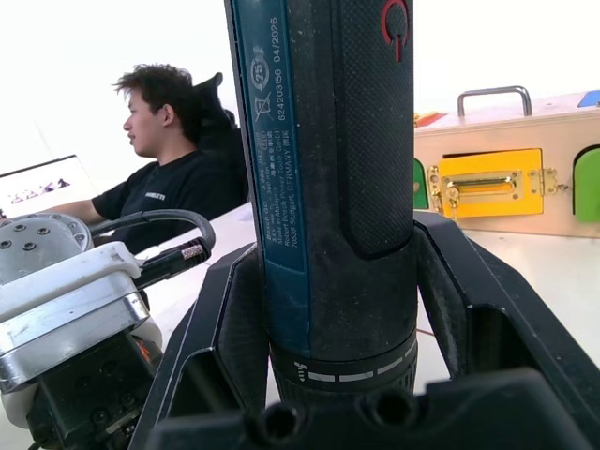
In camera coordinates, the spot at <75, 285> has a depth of 0.103m.
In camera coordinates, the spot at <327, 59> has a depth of 0.061m.
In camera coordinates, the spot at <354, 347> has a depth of 0.078m.
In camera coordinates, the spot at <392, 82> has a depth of 0.066m.
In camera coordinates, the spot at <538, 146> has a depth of 0.332m.
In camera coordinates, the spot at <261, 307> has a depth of 0.088m.
